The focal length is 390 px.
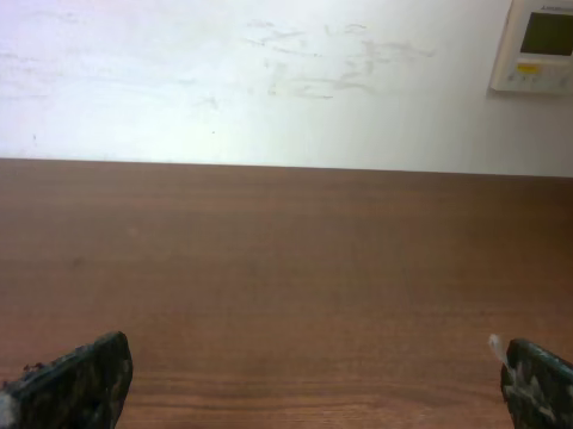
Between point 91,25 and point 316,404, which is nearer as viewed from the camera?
point 316,404

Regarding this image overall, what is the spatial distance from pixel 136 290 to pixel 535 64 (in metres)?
0.606

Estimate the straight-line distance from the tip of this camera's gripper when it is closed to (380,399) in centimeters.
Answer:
21.0

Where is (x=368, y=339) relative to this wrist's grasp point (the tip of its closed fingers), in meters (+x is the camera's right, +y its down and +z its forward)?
(0.061, 0.070, 0.225)

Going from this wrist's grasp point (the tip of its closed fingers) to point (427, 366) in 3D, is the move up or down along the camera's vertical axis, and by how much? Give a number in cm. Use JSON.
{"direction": "down", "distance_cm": 8.5}

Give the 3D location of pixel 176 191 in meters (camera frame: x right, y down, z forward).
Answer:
(-0.149, -0.032, 0.543)

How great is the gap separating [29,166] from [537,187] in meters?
0.789

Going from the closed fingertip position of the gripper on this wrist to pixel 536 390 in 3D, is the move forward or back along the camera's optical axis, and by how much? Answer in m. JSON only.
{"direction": "back", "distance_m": 0.019}

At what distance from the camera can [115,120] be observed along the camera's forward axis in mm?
596

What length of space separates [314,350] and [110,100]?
0.475 metres

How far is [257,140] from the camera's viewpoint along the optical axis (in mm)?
610

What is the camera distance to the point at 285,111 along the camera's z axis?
58.6 centimetres

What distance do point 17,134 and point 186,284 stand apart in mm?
425

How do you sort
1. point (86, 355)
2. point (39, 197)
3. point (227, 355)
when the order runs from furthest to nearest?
point (39, 197) > point (227, 355) > point (86, 355)

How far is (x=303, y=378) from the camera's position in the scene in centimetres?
28.7

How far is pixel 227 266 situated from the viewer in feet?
1.319

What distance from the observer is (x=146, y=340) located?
31.7cm

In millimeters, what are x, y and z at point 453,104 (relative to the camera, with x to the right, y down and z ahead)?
(258, -171, 577)

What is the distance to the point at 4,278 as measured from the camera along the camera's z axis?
380mm

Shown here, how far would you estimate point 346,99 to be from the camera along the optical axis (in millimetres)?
576

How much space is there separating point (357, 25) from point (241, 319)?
0.421 meters

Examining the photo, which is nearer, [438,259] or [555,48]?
[438,259]

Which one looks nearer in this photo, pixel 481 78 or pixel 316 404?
pixel 316 404

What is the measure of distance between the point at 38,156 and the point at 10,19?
0.191m

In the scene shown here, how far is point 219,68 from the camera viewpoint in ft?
1.826

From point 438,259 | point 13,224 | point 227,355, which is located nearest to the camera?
point 227,355

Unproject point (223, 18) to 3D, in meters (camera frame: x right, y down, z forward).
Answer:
(-0.083, -0.263, 0.524)
